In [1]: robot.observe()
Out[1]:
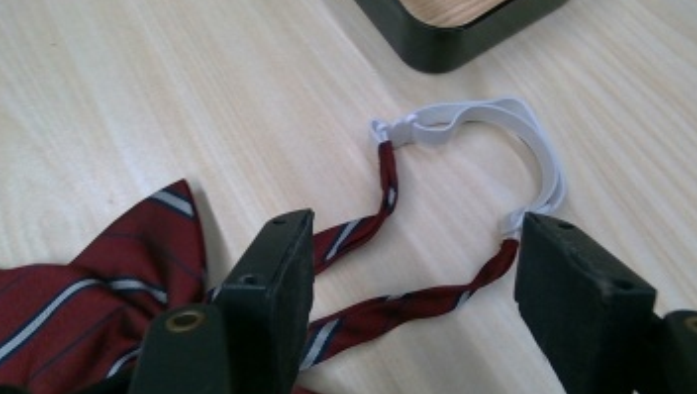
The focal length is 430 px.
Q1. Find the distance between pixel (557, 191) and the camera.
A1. ~167 mm.

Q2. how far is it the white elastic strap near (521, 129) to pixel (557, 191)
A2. ~29 mm.

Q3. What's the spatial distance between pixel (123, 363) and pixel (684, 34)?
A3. ~271 mm.

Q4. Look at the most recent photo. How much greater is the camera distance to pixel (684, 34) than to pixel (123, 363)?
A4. ~43 mm.

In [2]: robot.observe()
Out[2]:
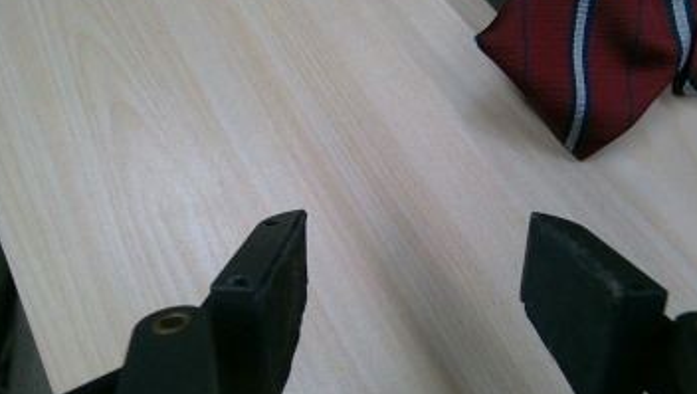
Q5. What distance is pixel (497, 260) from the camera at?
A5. ~154 mm.

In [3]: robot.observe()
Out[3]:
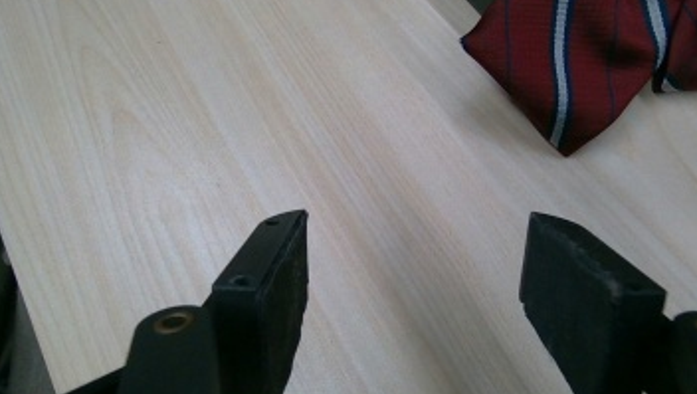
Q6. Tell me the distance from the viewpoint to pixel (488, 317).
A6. ~152 mm.

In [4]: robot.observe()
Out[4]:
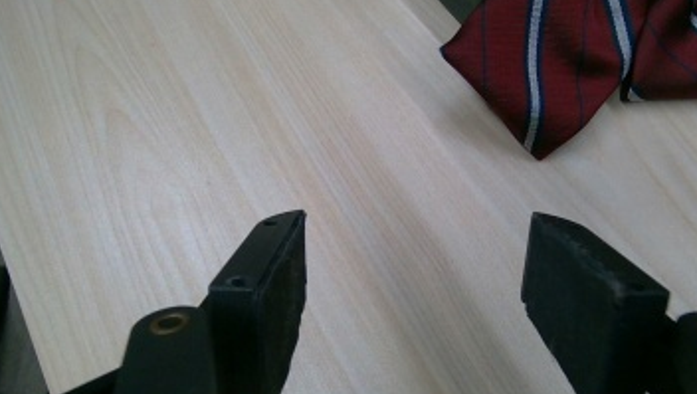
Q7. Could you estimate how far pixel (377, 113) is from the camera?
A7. ~191 mm.

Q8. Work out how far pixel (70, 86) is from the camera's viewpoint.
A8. ~220 mm.

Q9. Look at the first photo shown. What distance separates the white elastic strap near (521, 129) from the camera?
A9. ~172 mm.

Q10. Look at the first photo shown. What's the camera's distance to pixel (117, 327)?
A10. ~150 mm.

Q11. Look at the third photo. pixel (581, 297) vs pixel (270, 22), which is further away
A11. Pixel (270, 22).

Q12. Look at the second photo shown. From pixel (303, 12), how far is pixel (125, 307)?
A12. ~145 mm.

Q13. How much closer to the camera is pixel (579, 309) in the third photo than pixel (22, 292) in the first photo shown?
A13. 84 mm.

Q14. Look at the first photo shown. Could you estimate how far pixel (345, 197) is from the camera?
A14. ~175 mm.

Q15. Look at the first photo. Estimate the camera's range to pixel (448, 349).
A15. ~155 mm.

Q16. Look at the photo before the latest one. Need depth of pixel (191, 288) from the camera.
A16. ~175 mm.

